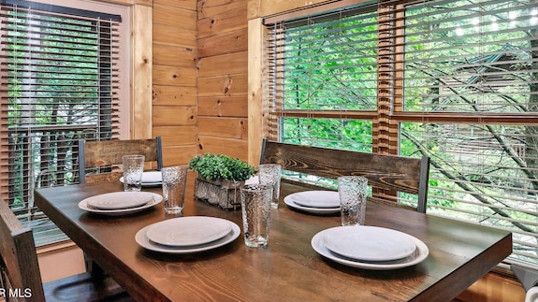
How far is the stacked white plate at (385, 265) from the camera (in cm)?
89.7
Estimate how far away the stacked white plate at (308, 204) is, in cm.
134.0
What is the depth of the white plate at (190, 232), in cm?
100.0
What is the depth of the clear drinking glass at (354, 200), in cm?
109.2
